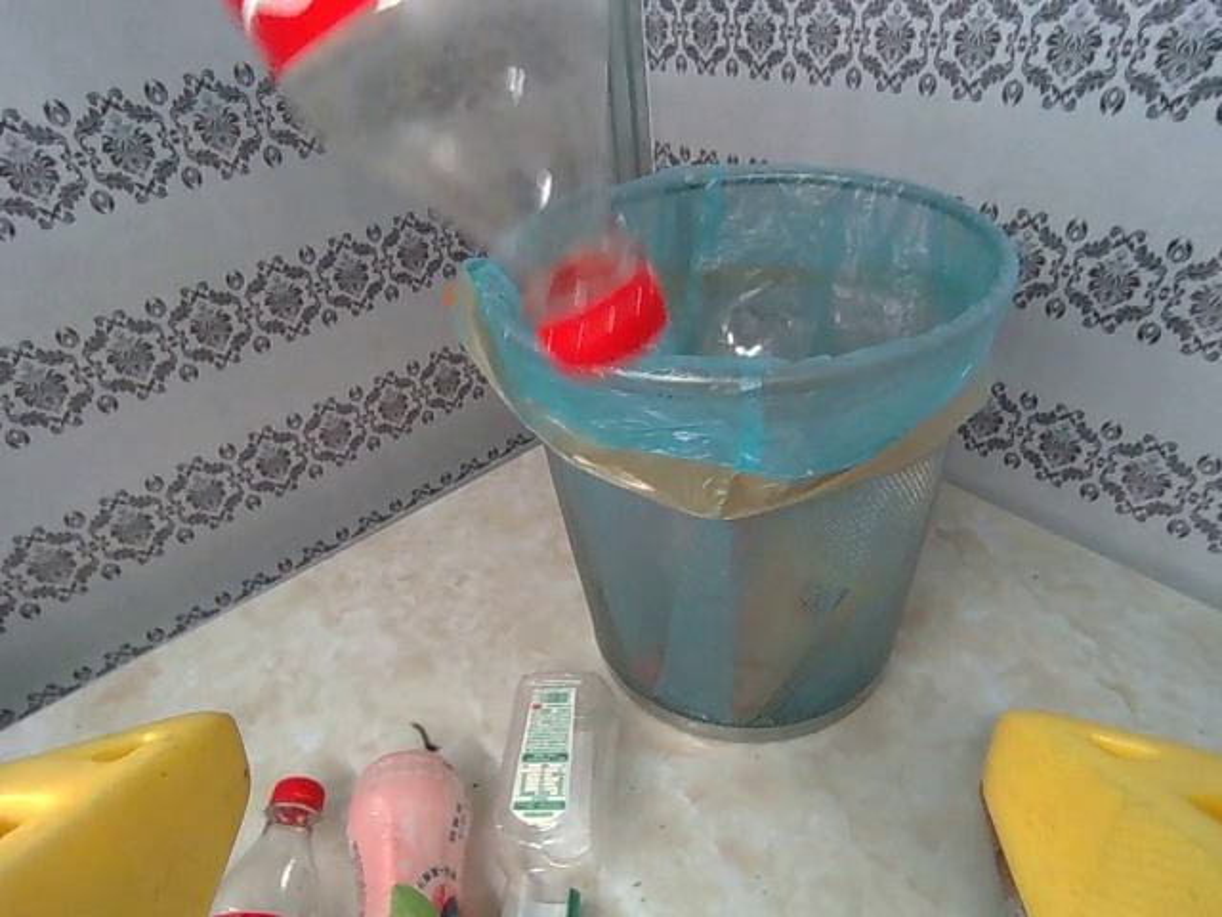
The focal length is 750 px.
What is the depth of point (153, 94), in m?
0.499
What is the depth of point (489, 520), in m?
0.676
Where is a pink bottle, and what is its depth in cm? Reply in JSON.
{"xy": [409, 812], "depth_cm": 39.0}
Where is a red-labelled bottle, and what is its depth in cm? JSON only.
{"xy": [273, 879], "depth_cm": 38.5}
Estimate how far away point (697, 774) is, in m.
0.462
